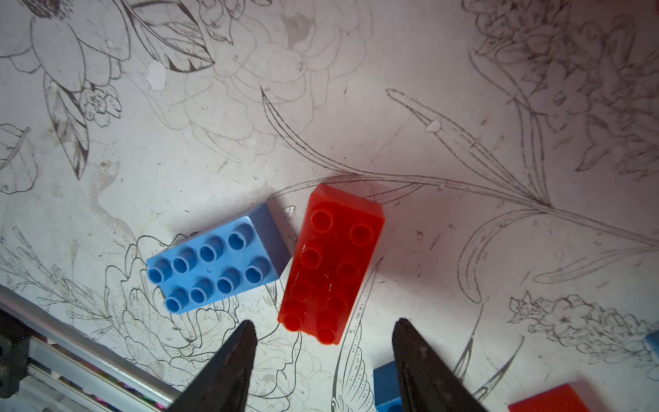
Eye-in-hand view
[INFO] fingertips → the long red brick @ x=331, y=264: 0.026 m
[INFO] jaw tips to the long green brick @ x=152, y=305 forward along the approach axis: No long green brick in view
